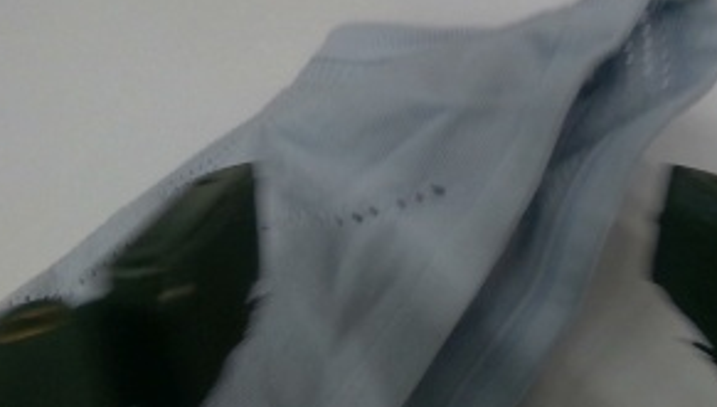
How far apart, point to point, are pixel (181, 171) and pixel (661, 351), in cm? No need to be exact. 17 cm.
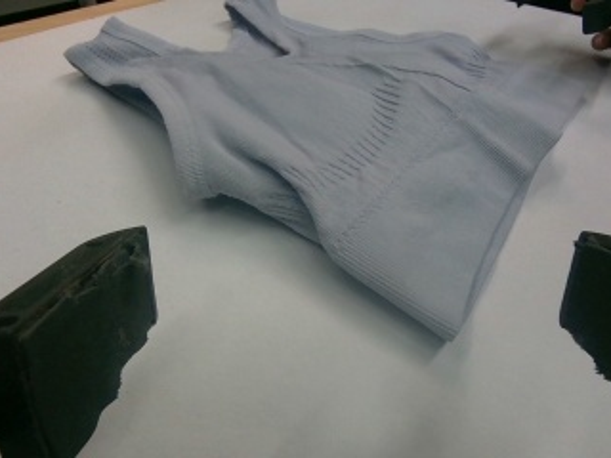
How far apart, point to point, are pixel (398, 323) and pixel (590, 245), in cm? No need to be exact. 10 cm.
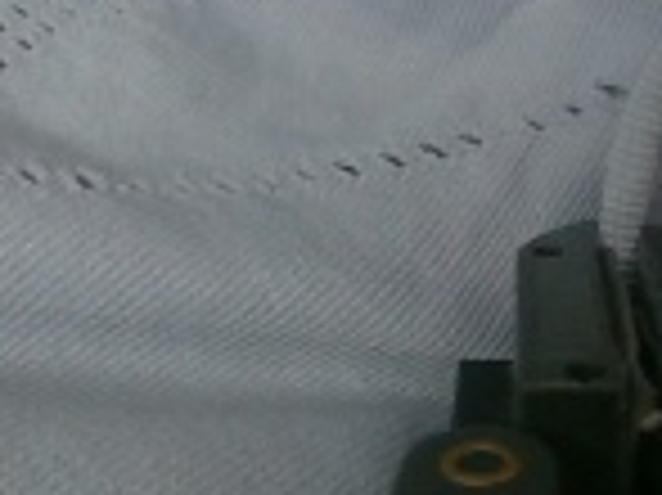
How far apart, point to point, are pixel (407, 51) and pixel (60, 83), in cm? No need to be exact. 5 cm.
